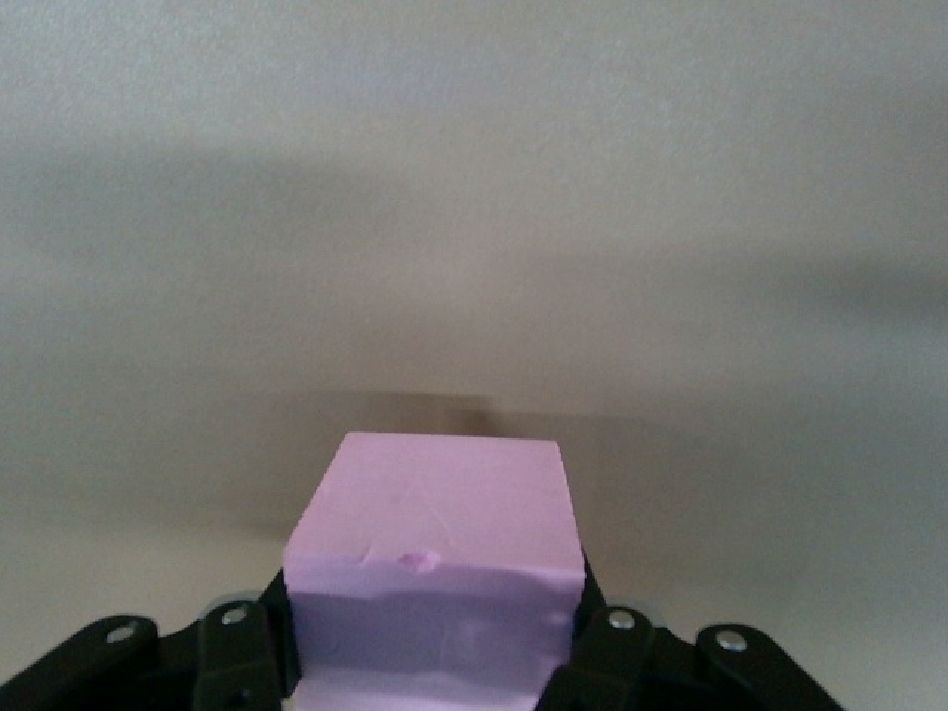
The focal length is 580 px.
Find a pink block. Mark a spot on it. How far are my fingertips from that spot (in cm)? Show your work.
Where the fingertips would meet: pixel (442, 578), depth ≈ 16.4 cm
Pink block: pixel (433, 556), depth ≈ 11.8 cm
Ahead = object depth − fingertip depth = 11.8 − 16.4 = -4.6 cm
Right of the fingertips ≈ 0.1 cm
Down from the fingertips ≈ -2.2 cm
Straight-line distance = √(ahead² + right² + down²) = √((-4.6)² + 0.1² + (-2.2)²) = 5.1 cm
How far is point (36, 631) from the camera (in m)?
0.250
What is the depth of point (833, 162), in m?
0.185
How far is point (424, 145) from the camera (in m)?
0.184
